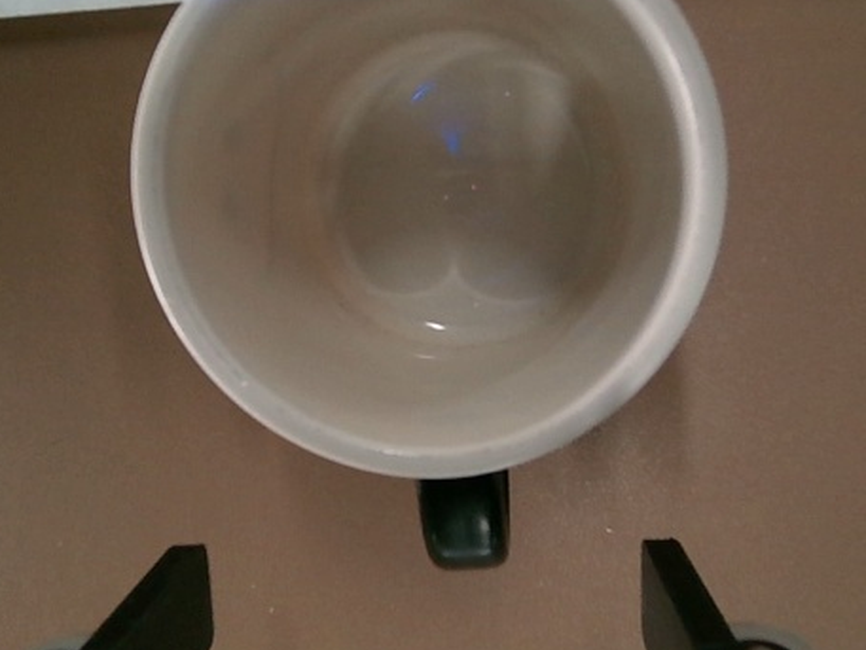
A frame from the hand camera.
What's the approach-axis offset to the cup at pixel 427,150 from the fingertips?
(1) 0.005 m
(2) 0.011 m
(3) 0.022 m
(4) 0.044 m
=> (4)
